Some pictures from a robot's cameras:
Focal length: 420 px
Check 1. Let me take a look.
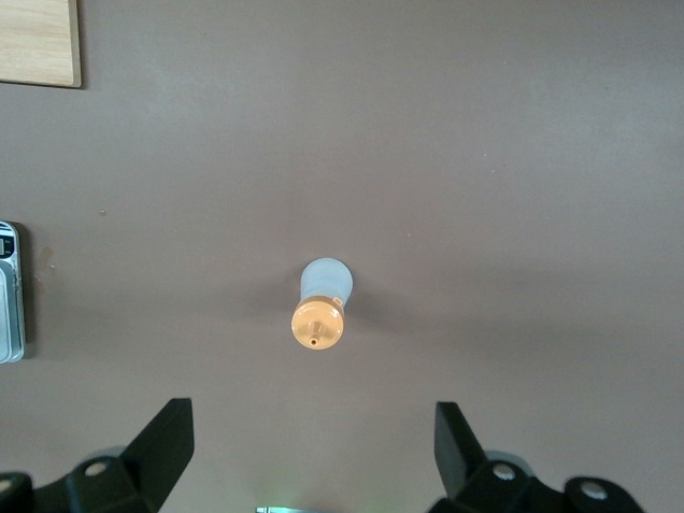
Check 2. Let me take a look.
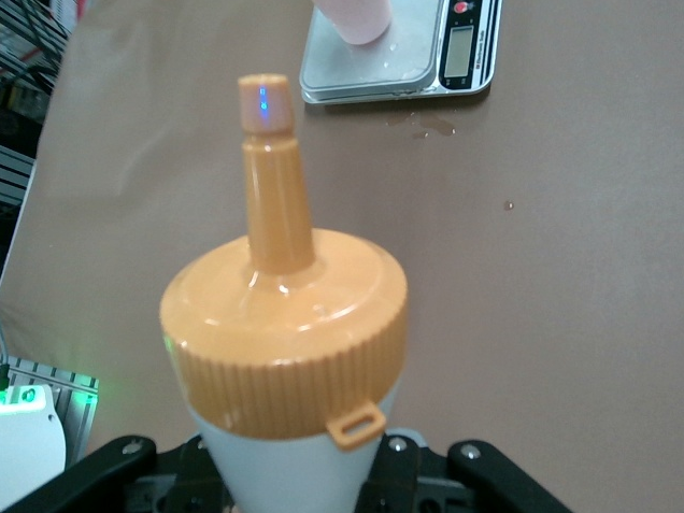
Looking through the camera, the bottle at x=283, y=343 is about 7.1 cm away.
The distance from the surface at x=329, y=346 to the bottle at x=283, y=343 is 0.8 cm.
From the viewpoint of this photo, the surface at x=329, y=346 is 7.2 cm away.
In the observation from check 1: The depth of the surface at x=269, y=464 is 64.6 cm.
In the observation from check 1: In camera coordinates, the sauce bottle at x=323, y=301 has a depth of 41.9 cm.
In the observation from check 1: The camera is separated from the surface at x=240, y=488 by 65.8 cm.
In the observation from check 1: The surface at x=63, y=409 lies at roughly 63.1 cm from the camera.
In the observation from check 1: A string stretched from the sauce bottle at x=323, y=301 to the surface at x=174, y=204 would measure 27.1 cm.
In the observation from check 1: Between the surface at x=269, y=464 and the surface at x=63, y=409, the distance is 32.5 cm.
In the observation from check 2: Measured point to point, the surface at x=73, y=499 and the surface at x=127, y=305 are 47.9 cm apart.
